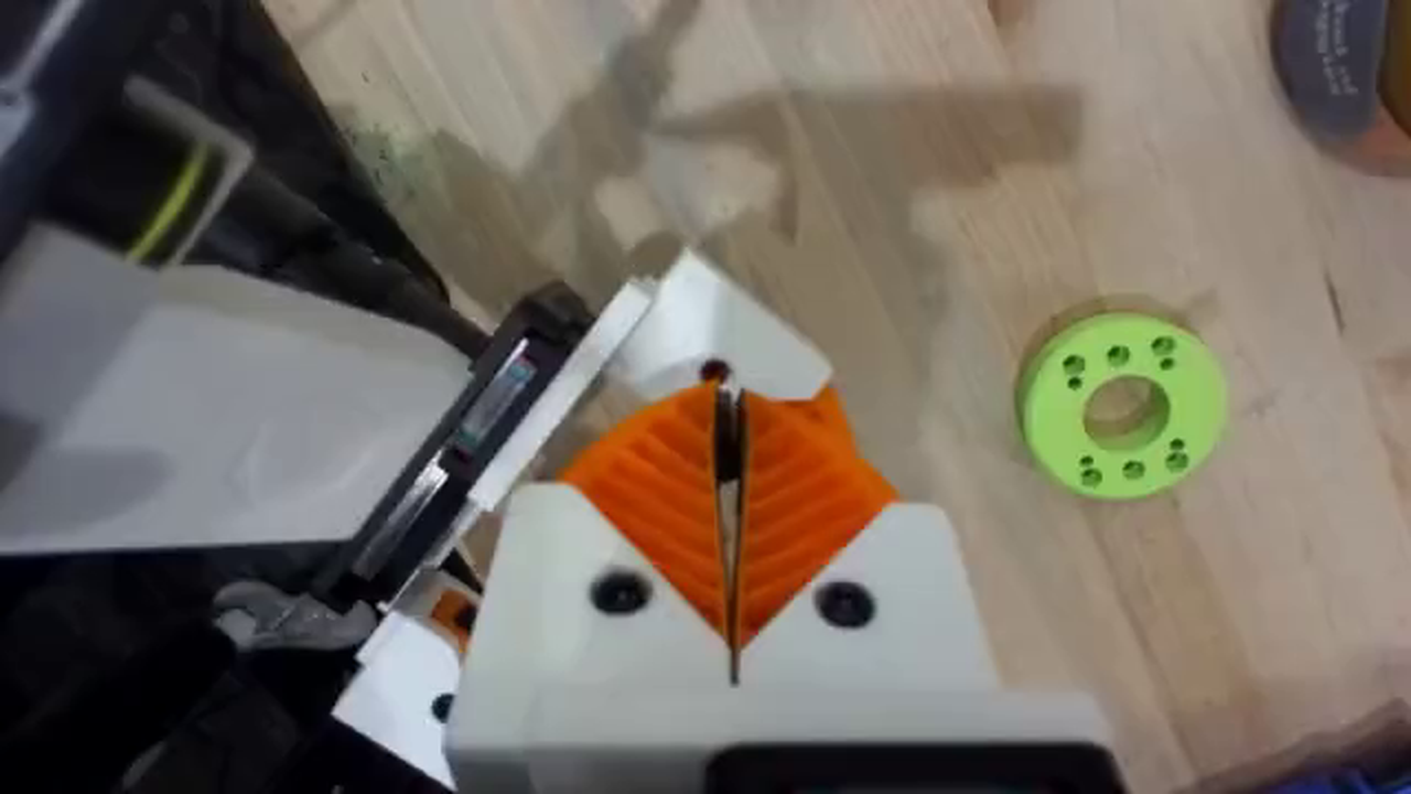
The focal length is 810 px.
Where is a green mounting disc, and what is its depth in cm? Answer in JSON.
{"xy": [1125, 455], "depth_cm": 37.5}
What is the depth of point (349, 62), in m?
0.38
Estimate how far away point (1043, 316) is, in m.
0.38
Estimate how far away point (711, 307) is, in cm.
21.9
